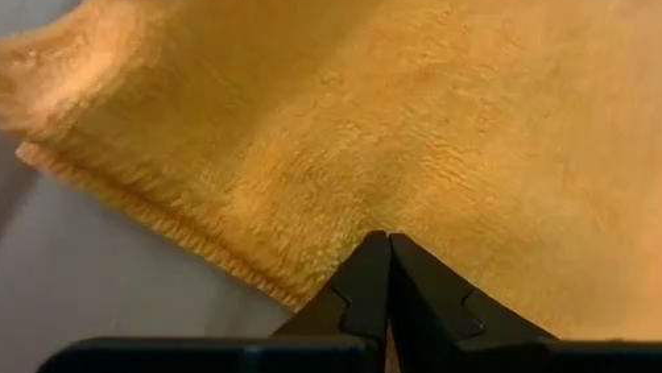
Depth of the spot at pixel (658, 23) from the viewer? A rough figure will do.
14 cm
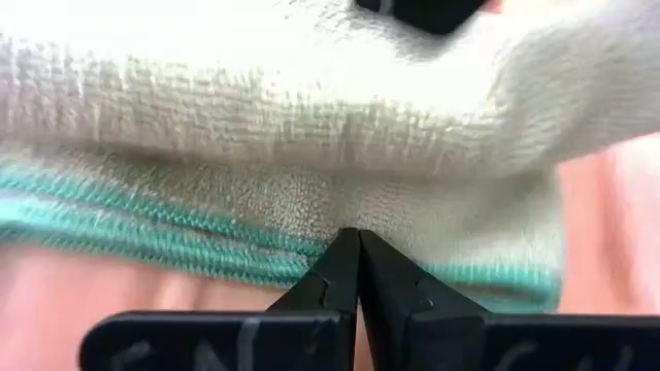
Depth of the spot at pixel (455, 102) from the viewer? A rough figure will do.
10 cm
